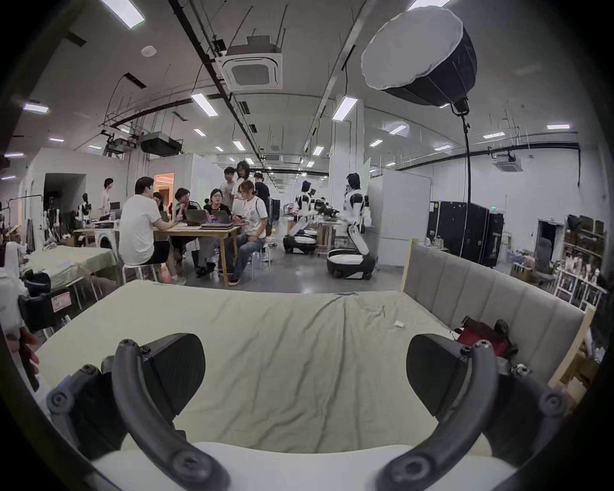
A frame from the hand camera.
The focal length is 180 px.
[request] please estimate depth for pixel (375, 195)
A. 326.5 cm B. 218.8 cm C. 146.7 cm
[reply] A
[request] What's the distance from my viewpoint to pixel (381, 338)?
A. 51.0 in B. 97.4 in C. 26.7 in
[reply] C
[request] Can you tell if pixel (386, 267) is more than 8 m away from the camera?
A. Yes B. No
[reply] B
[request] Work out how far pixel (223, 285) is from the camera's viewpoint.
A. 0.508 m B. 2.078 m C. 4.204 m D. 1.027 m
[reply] B
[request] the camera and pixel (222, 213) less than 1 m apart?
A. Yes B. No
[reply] B
